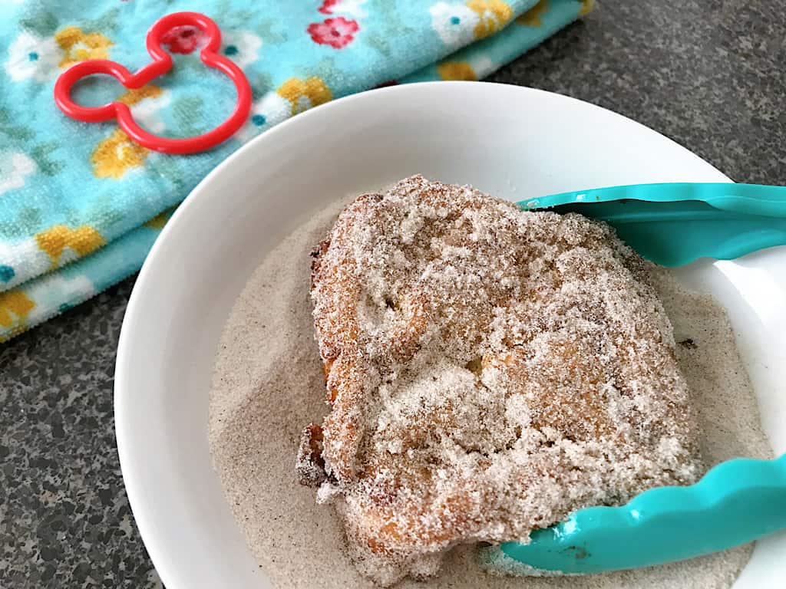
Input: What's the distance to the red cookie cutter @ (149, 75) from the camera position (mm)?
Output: 408
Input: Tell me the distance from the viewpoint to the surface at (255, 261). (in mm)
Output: 373
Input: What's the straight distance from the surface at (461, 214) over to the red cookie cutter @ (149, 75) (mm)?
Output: 140
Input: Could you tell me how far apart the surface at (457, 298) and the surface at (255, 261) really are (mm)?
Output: 79
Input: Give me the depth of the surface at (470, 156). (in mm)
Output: 394
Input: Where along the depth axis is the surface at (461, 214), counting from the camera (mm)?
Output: 352
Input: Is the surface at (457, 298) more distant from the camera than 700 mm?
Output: no
